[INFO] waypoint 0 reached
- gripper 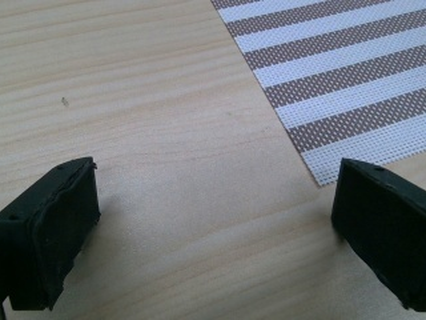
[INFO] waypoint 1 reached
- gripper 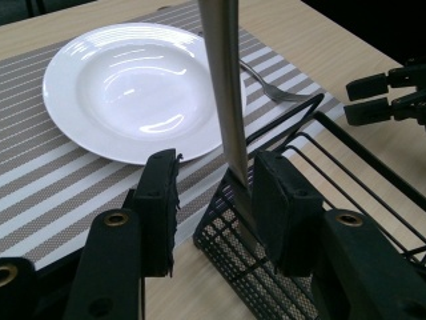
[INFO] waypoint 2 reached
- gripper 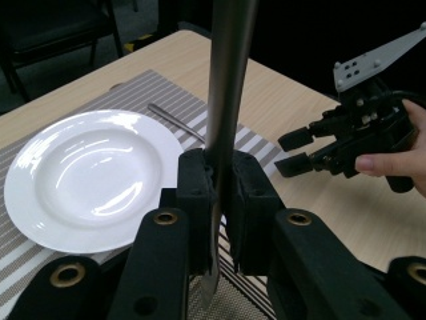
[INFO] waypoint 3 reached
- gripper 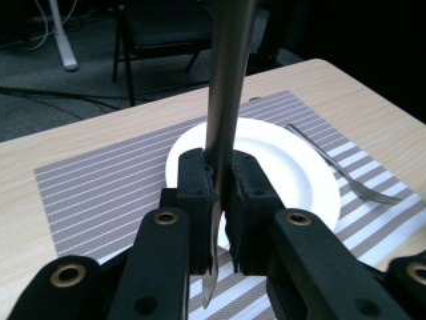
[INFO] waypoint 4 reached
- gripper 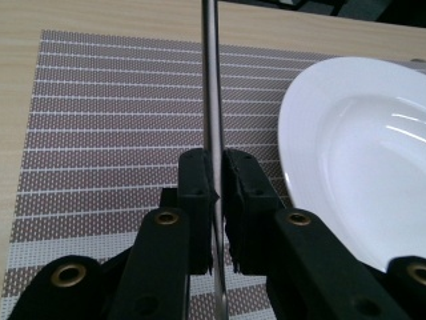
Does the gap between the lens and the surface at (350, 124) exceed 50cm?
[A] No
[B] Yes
A
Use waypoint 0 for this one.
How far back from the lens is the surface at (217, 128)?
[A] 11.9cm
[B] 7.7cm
A
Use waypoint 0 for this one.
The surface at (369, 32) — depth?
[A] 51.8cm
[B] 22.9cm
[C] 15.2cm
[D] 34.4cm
C
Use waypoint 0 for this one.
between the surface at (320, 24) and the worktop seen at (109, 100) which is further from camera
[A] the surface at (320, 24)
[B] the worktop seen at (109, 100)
A
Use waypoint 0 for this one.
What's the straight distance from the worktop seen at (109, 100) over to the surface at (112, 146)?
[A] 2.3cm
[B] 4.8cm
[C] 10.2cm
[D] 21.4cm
A
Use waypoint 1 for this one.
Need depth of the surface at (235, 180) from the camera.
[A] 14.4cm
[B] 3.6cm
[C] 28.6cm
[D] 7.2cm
A
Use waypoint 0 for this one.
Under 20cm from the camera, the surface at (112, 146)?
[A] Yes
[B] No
A
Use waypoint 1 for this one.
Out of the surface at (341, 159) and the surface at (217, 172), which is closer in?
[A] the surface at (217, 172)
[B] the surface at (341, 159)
A
